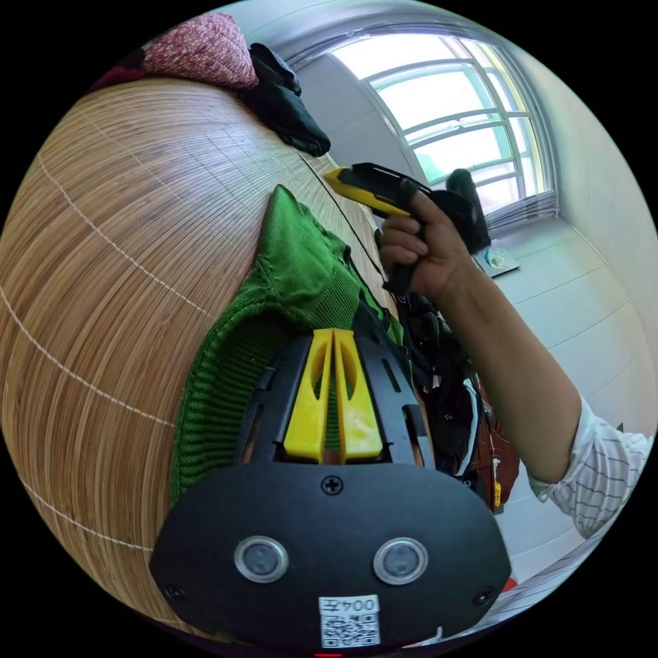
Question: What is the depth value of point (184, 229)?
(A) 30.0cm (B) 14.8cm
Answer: (B) 14.8cm

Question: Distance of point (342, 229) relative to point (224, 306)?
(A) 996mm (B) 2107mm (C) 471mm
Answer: (C) 471mm

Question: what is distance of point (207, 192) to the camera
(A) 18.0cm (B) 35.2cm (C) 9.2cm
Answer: (A) 18.0cm

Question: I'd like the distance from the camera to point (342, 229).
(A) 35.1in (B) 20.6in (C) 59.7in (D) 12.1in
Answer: (B) 20.6in

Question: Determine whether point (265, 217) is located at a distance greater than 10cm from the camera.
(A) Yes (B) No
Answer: (A) Yes

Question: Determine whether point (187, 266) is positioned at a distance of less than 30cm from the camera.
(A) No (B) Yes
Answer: (B) Yes

